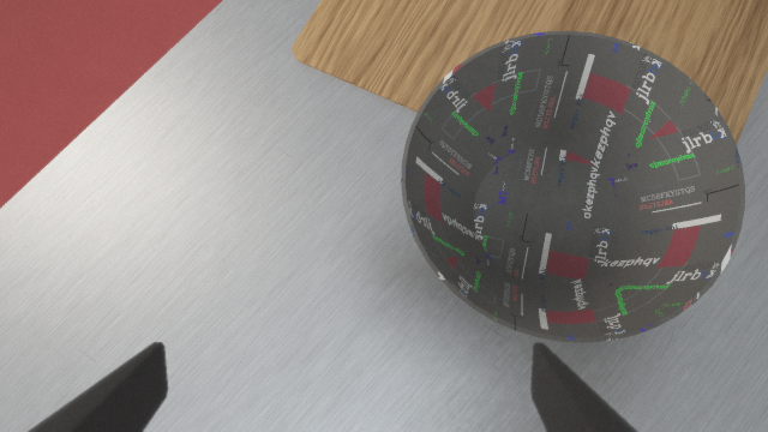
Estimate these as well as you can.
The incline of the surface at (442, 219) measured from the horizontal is 58 degrees.
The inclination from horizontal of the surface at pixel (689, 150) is 61 degrees.
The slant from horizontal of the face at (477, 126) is 58 degrees.
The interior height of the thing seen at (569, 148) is 7cm.
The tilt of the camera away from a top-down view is 19 degrees.
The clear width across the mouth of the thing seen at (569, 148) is 17cm.
